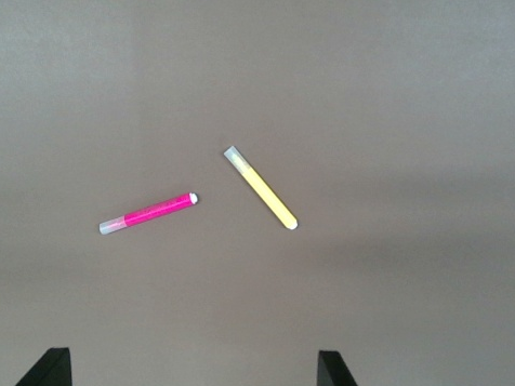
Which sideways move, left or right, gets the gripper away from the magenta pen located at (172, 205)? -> right
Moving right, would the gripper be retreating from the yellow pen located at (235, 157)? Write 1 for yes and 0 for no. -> 0
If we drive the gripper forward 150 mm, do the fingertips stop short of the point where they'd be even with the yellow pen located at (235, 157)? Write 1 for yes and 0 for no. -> 1
